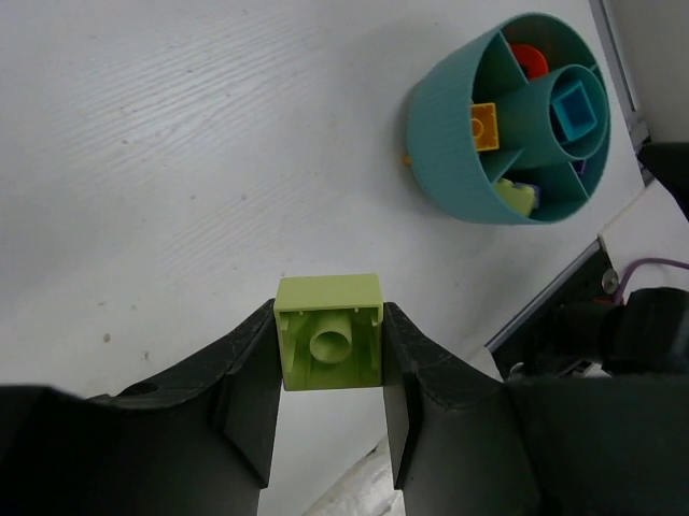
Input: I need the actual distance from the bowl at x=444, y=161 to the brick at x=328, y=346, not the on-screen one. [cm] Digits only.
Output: 20.8
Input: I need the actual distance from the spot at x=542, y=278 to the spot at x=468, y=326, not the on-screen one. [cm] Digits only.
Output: 10.9
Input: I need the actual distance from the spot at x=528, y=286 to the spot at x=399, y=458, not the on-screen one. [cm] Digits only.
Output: 39.1
